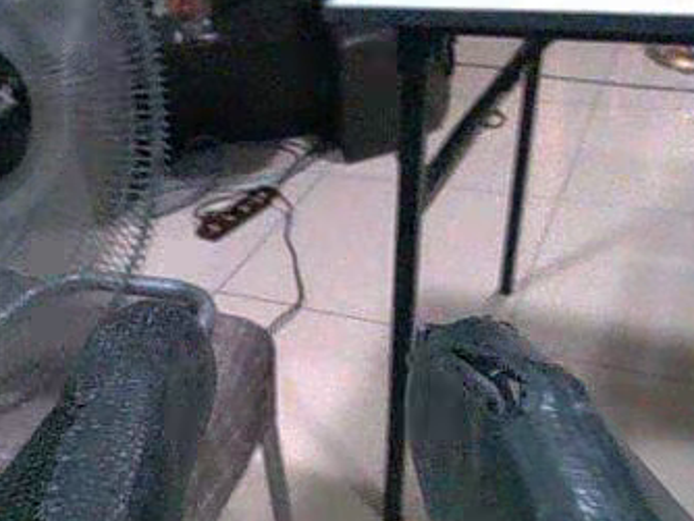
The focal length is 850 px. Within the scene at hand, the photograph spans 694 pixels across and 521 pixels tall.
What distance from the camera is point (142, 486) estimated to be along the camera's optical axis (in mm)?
63

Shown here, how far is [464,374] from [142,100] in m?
0.648

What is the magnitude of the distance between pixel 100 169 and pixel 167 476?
2.009 feet

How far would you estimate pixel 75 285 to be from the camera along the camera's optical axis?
67.6cm

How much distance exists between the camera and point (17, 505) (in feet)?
0.201

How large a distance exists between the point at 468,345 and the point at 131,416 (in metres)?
0.035

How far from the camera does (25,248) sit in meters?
0.601

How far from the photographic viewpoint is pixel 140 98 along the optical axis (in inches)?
26.91

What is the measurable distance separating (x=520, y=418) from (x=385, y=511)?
0.983 meters

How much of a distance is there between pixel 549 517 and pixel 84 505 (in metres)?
0.035

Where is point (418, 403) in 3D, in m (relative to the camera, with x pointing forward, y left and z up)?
(0.098, -0.008, -0.016)

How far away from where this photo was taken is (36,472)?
0.064 meters

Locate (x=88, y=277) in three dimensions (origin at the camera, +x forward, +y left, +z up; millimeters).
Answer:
(681, 215, -14)

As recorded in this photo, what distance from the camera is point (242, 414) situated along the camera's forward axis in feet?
2.366

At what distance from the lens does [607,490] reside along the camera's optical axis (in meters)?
0.065

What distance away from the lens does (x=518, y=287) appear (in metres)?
1.384

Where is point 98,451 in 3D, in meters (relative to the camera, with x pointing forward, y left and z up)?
(0.065, 0.020, -0.015)

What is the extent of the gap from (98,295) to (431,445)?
64.6cm
